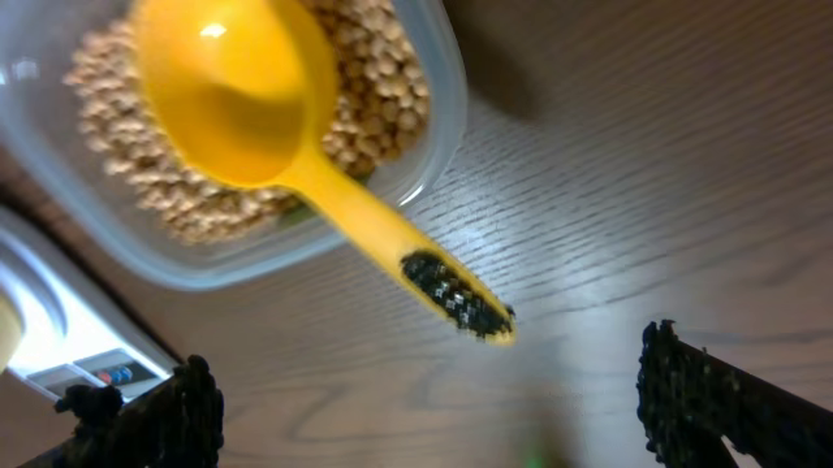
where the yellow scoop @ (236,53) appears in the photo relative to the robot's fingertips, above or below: above
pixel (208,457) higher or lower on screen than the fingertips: lower
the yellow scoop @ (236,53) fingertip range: 5.0in
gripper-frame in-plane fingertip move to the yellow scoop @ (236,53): 2.4in to the left and 2.6in up
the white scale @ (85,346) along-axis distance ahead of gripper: 7.0in
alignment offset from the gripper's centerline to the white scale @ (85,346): 9.8in to the left and 5.5in down
